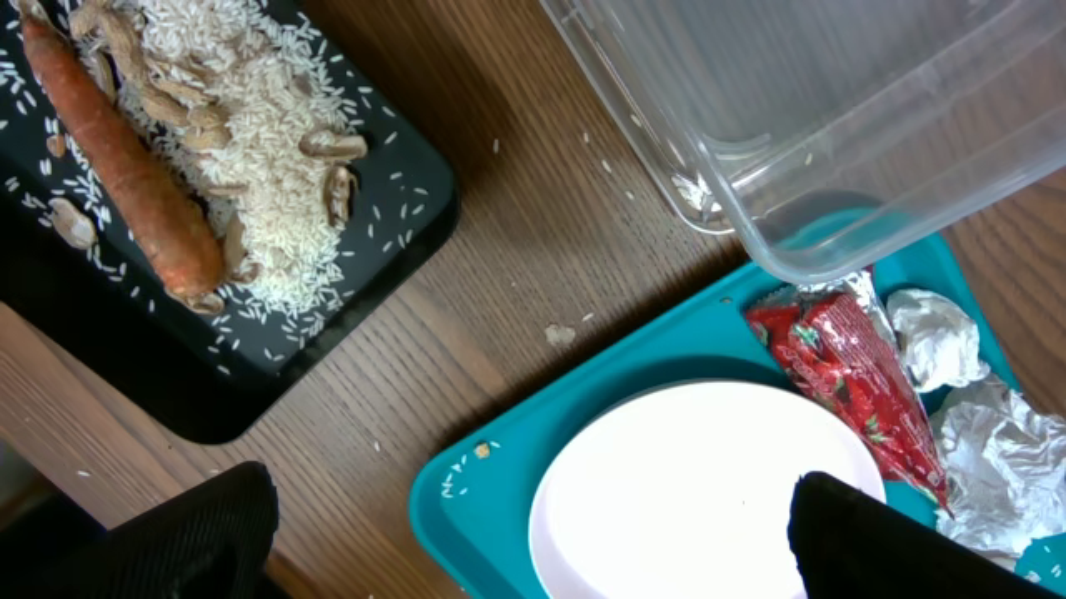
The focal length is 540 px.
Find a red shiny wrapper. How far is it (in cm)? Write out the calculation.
Pixel: (811, 325)
Endpoints: (786, 288), (947, 488)
Apparent span = √((947 - 786)² + (488 - 288)²) = 257 px
Real span ≈ 12.4 cm
Depth = focal length · real span / apparent span = 540 · 12.4 / 257 = 26.1 cm
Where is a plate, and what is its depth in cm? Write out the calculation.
Pixel: (663, 493)
Endpoints: (536, 491), (883, 488)
Apparent span = √((883 - 536)² + (491 - 488)²) = 347 px
Real span ≈ 17.6 cm
Depth = focal length · real span / apparent span = 540 · 17.6 / 347 = 27.4 cm
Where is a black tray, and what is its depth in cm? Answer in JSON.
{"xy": [105, 313], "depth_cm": 26.4}
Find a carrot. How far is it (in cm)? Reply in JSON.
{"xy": [160, 213], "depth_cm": 22.9}
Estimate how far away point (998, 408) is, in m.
0.243
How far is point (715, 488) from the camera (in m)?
0.296
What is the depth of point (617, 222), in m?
0.256
